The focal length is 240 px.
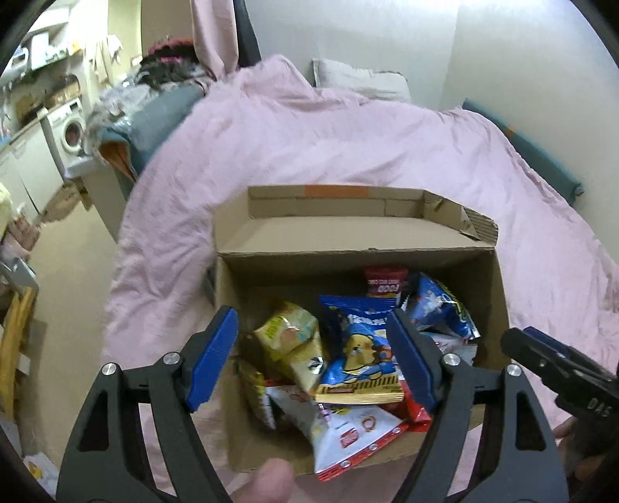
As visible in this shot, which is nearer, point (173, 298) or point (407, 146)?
point (173, 298)

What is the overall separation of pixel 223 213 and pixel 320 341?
14.6 cm

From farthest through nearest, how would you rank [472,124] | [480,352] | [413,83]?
[413,83]
[472,124]
[480,352]

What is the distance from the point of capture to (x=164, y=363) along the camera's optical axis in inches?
2.61

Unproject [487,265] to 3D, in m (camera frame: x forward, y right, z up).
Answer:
(0.215, 0.200, -0.019)

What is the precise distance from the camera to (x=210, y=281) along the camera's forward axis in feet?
0.97

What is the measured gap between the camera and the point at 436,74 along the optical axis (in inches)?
46.81

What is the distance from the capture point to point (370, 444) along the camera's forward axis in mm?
148

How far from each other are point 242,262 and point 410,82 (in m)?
1.74

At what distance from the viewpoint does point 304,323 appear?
0.696 ft

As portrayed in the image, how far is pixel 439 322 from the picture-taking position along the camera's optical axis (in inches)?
8.37

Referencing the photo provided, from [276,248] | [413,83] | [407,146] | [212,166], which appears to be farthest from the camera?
[413,83]

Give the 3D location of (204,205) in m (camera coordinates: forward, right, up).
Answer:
(0.384, -0.187, 0.076)

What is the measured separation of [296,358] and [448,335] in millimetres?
161

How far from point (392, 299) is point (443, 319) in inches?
2.40

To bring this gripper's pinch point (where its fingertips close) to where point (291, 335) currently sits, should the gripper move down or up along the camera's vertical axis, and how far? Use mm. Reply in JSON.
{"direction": "down", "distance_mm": 41}

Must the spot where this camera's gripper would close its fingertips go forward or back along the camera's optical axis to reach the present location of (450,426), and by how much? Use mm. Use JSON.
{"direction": "back", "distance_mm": 88}

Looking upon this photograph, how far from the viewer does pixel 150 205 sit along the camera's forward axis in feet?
1.03

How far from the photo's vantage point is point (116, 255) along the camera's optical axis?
0.28 meters

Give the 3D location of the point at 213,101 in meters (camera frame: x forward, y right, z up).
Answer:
(0.492, -0.250, 0.378)

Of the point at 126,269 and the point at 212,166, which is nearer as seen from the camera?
the point at 126,269

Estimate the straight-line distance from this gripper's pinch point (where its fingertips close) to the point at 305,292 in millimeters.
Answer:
145

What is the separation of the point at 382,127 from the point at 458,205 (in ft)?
1.93

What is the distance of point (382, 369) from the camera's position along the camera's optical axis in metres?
0.17

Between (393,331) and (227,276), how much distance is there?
0.458 feet

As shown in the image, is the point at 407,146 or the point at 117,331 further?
the point at 407,146

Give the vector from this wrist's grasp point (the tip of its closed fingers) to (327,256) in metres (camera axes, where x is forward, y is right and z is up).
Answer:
(0.062, 0.014, 0.029)
